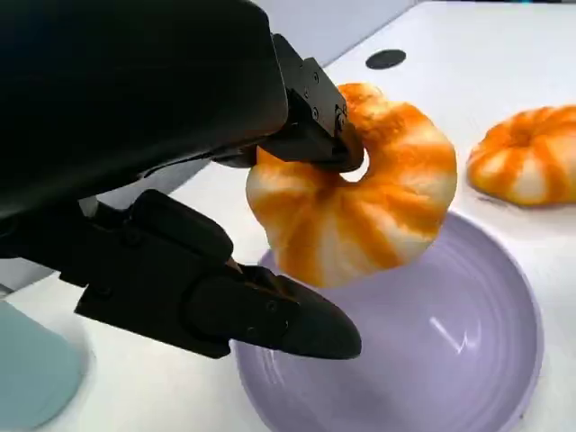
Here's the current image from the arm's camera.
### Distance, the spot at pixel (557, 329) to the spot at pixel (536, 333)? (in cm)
Around 3.3 centimeters.

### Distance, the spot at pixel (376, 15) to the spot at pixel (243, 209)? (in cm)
Around 44.1 centimeters.

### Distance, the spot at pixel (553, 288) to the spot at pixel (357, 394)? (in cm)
Around 15.4 centimeters.

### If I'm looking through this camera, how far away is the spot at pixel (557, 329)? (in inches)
Around 8.9 inches.

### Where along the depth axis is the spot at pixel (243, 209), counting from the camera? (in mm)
Somewhere near 394 millimeters.

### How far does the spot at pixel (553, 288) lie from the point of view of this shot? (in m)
Estimated at 0.243 meters.

